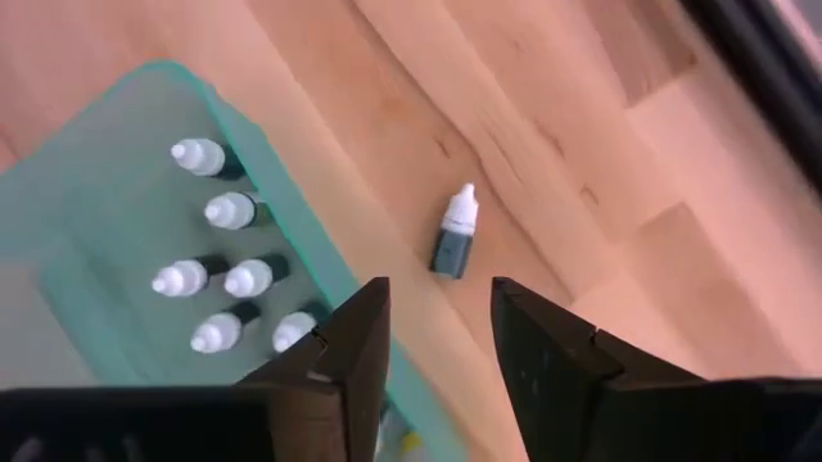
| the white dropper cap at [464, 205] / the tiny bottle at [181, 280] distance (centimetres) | 14 |
